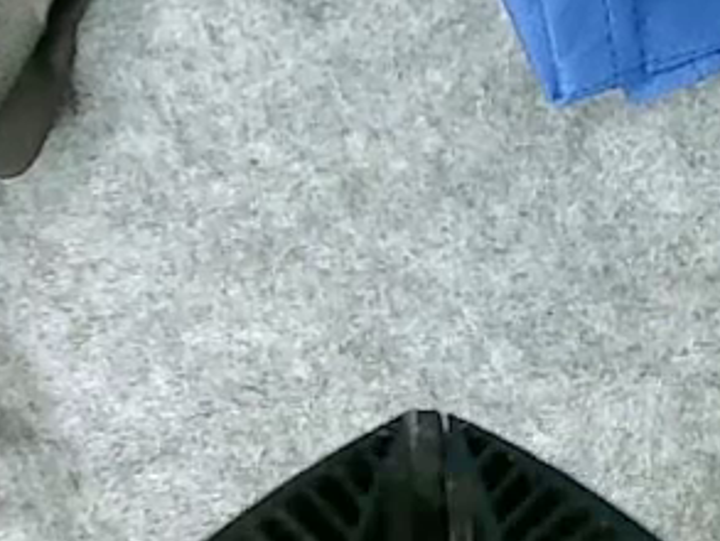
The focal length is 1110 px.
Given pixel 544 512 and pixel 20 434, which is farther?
pixel 20 434

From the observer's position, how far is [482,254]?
0.704ft

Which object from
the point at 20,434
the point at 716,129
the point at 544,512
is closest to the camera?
the point at 544,512

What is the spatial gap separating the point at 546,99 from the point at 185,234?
0.246ft

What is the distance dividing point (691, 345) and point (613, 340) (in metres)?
0.015

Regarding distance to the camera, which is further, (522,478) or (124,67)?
(124,67)

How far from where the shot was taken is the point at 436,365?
223 mm

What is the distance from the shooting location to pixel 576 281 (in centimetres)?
21.3

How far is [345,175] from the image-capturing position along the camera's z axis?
8.45 inches

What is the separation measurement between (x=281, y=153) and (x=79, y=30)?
43 millimetres

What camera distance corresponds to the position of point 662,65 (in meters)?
0.189

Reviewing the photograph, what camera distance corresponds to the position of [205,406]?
0.233 m

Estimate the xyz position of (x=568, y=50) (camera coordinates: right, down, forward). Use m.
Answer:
(0.035, -0.037, 0.186)

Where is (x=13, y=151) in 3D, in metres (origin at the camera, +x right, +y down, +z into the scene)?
(-0.061, -0.021, 0.207)

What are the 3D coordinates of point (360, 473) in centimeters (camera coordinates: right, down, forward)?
(0.0, 2.2, 12.1)

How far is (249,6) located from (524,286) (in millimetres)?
74

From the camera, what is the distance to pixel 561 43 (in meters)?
0.185

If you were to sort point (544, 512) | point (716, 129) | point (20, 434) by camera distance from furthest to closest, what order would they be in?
point (20, 434), point (716, 129), point (544, 512)

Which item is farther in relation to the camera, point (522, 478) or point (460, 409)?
point (460, 409)

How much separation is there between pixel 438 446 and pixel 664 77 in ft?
0.321

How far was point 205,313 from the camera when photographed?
227 millimetres

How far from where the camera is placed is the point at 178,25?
0.211 m
